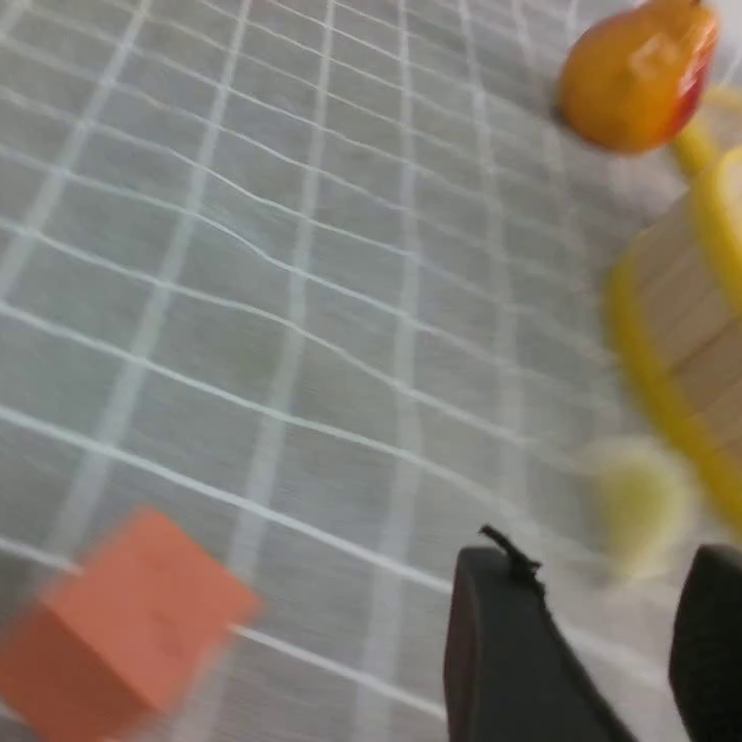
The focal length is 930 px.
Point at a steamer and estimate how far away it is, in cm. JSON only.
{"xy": [731, 382], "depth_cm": 35.4}
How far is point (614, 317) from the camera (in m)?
0.433
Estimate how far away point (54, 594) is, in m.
0.172
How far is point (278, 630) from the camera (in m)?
0.248
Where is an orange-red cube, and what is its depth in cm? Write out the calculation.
Pixel: (123, 622)
Opposite edges: (56, 582), (180, 698)
Size in pixels = sqrt((180 - 56)^2 + (698 - 582)^2) = 170 px
Actual size: about 3.1 cm
Depth = focal length * actual size / size in pixels = 930 * 3.1 / 170 = 17.0 cm
